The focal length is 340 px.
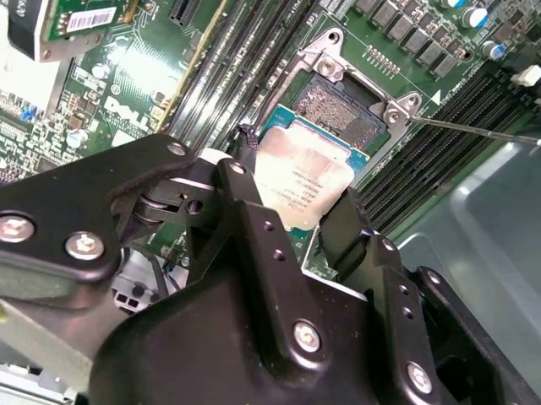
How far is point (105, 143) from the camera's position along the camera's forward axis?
0.665 ft

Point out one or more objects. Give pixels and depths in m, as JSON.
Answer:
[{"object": "cpu", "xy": [305, 174], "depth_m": 0.140}, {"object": "socket", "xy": [342, 105], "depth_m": 0.183}]

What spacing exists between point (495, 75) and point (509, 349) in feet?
0.417

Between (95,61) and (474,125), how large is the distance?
211 millimetres

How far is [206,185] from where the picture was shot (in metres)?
0.104

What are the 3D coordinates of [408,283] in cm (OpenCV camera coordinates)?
(4.1, 2.4, 9.8)

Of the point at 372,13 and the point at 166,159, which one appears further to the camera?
the point at 372,13

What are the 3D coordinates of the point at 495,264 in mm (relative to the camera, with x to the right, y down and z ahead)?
(114, 33, 166)

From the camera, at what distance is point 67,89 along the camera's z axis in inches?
7.28

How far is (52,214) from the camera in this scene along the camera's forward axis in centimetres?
6.3

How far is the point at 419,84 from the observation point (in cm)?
17.9

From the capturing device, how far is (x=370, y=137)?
193mm

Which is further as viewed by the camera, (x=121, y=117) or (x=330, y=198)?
(x=121, y=117)

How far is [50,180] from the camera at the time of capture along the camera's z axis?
70 mm

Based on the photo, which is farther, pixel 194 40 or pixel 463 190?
pixel 463 190

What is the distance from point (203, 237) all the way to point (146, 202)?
0.021 m

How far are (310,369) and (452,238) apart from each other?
0.173 m

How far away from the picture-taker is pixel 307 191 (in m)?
0.145
